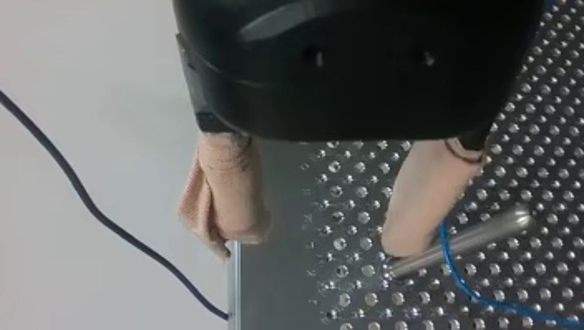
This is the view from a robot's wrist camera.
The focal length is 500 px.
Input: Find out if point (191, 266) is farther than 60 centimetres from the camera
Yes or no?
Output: No
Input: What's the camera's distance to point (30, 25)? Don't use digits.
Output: Forty-one centimetres
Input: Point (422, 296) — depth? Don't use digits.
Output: Thirty-seven centimetres
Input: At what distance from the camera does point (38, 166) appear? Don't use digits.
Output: Thirty-nine centimetres
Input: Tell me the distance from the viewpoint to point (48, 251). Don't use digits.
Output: Thirty-seven centimetres
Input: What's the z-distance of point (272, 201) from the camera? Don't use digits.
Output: Thirty-seven centimetres
